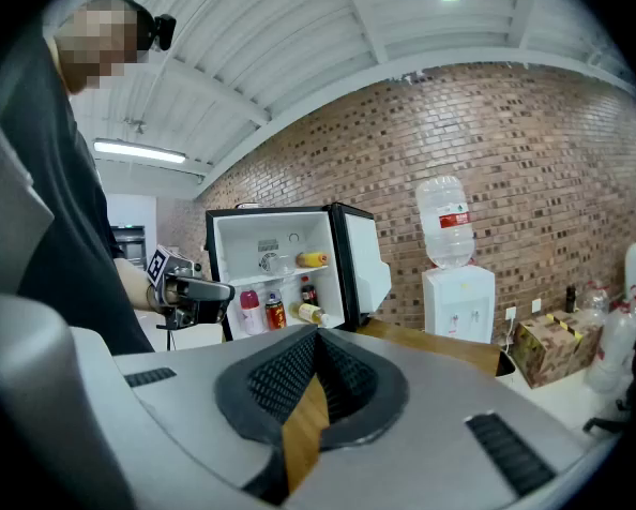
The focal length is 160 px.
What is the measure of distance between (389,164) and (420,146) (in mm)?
282

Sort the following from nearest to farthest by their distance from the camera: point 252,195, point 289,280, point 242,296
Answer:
point 242,296
point 289,280
point 252,195

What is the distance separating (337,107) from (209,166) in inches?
97.87

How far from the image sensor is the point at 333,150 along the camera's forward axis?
127.6 centimetres

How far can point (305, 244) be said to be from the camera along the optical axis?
30.32 inches

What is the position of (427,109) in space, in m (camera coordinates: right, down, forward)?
(0.864, -1.133, 0.837)

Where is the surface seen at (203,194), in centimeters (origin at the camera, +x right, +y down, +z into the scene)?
(-216.3, -111.8, 257.6)

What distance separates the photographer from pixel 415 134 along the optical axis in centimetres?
93.0

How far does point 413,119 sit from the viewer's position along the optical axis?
91.0 cm

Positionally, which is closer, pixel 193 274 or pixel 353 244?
pixel 193 274

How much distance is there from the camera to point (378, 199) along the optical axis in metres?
1.15

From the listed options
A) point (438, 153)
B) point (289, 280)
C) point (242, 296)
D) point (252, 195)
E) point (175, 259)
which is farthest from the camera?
point (252, 195)

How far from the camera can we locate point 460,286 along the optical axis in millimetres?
567

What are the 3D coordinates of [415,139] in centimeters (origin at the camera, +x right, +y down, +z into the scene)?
(74.2, -86.5, 93.8)

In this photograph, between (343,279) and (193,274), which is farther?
(343,279)

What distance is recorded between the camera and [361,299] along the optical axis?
1.895 feet

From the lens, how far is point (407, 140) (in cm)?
97.2

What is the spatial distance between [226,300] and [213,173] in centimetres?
303.5

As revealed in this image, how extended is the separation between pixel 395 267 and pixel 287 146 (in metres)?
1.61

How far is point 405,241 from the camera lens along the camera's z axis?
1091 mm

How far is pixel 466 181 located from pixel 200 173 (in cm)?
365.8

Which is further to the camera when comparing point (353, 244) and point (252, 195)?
point (252, 195)

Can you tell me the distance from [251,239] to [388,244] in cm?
95.6
